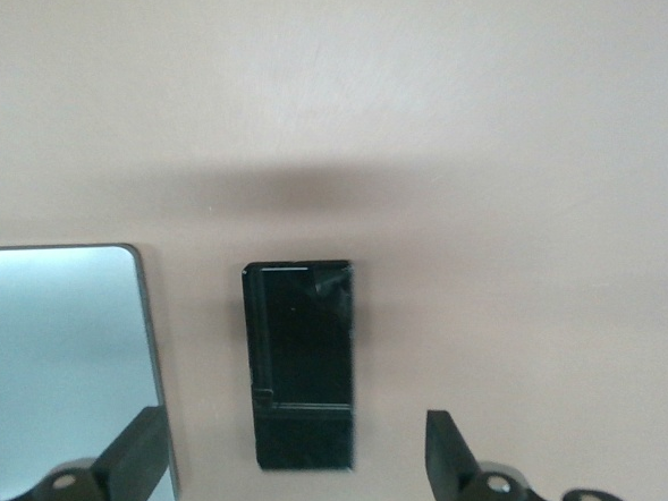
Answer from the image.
the spot at pixel <272, 283> distance to camera:
0.28 metres
measured depth of the spot at pixel <177, 220>:
0.28 metres
distance from camera to the spot at pixel <639, 451>:
0.33 metres
the spot at pixel <399, 455>–the spot at pixel <110, 201> distance:
0.27 metres
the spot at pixel <113, 187> camera depth:
0.28 metres
depth of the spot at pixel <533, 342>:
0.31 metres
farther from lens, the spot at pixel <399, 455> or the spot at pixel <110, 201>:
The spot at pixel <399, 455>
